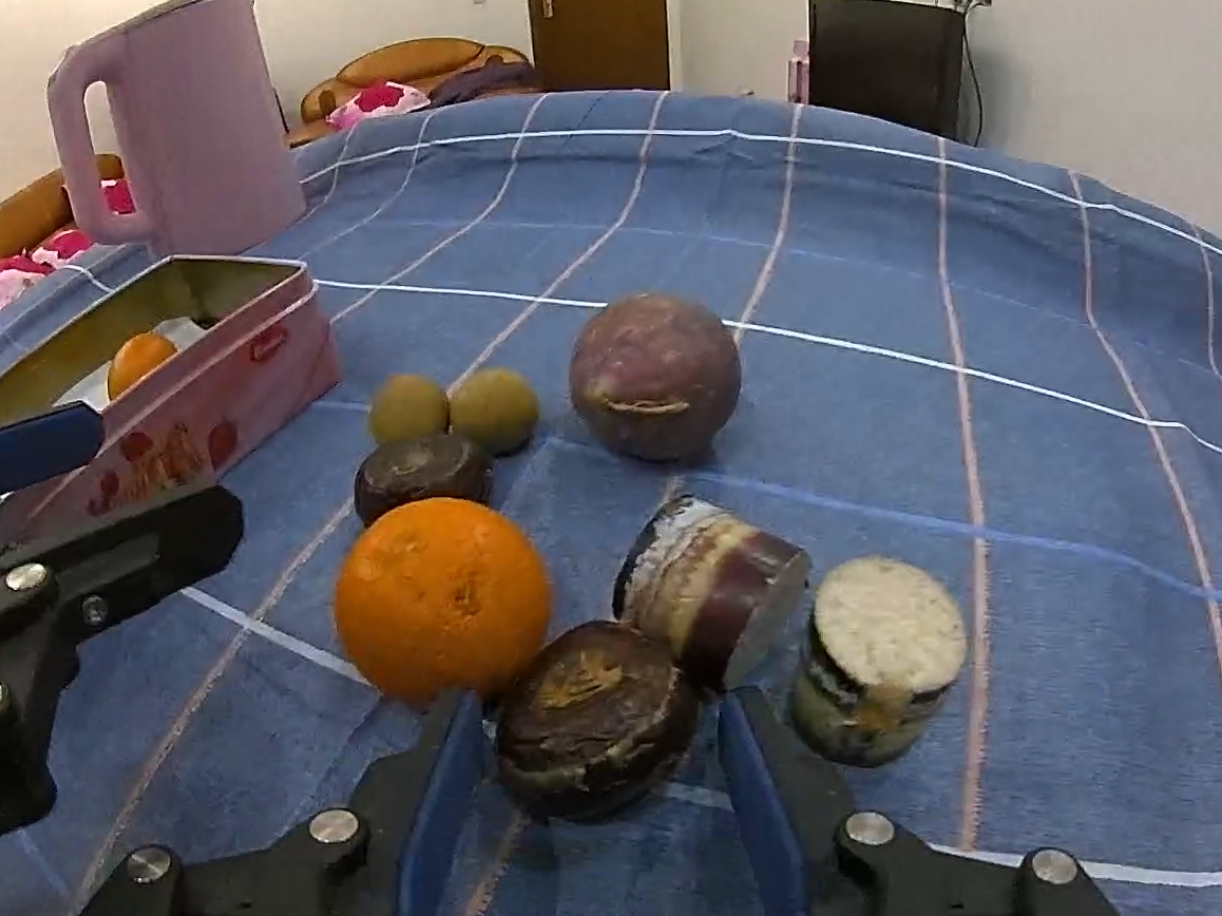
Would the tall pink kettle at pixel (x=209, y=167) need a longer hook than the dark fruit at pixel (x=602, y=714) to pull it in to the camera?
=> Yes.
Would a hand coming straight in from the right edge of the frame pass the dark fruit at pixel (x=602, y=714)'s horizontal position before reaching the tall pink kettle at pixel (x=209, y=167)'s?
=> Yes.
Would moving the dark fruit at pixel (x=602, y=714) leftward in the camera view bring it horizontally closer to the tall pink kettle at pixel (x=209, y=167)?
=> Yes.
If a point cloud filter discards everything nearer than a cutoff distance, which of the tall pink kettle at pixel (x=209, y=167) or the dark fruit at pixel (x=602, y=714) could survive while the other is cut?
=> The tall pink kettle.
